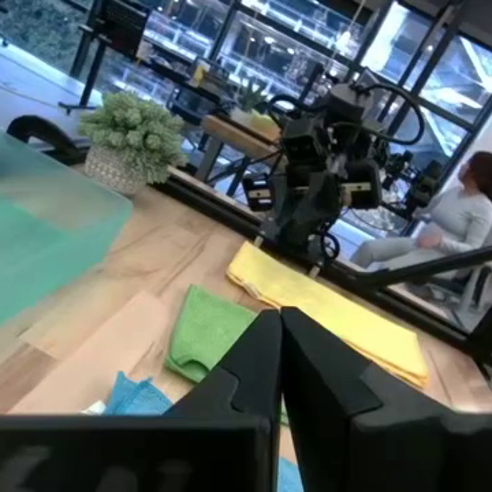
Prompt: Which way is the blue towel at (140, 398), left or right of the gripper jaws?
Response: Left

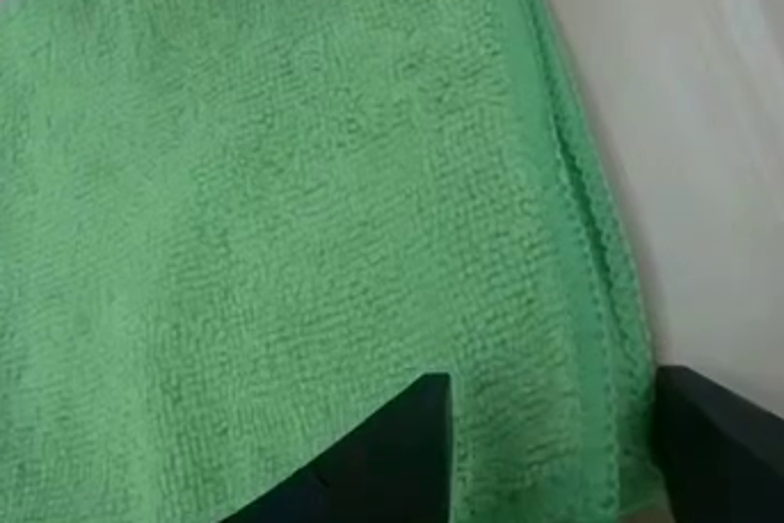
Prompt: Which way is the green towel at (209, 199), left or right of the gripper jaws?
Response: Left

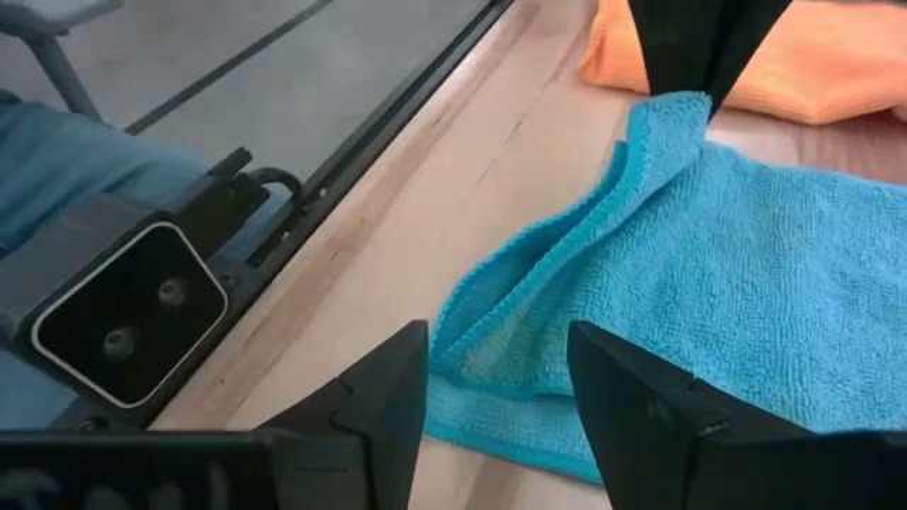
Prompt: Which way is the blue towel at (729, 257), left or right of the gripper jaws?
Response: Right

